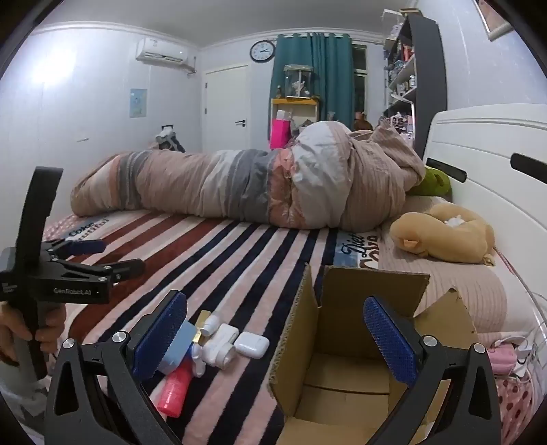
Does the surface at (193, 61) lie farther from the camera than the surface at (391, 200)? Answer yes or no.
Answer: yes
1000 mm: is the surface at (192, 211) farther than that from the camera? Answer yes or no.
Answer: no
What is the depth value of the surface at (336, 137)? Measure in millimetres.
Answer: about 565 mm
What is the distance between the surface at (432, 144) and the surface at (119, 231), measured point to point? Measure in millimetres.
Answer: about 1723 mm
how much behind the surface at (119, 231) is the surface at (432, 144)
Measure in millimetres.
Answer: about 322 mm
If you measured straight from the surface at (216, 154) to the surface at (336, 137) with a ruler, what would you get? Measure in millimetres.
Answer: about 444 mm
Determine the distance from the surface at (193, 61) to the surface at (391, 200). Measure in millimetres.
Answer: about 3709 mm
